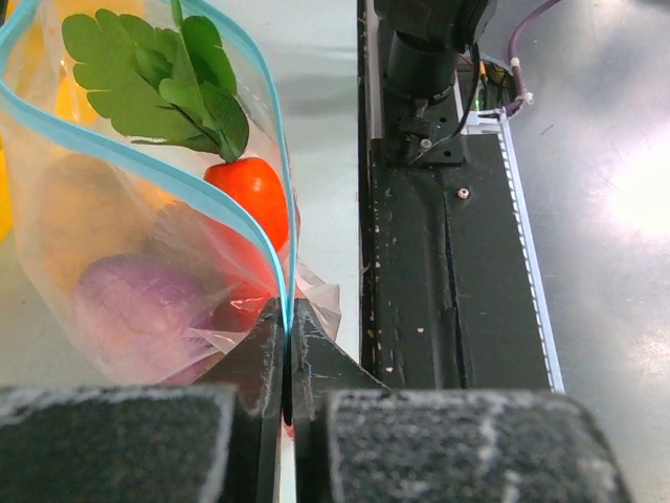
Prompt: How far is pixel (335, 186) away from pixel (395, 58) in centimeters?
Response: Around 13.0 centimetres, point to point.

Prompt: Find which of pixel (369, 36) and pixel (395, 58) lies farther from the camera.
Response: It's pixel (369, 36).

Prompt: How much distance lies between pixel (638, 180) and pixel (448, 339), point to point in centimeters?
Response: roughly 23.5 centimetres

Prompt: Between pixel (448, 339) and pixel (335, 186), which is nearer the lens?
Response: I'd say pixel (448, 339).

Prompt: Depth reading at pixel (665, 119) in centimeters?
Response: That's 45.2 centimetres.

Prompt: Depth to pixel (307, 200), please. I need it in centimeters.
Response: About 39.6 centimetres.

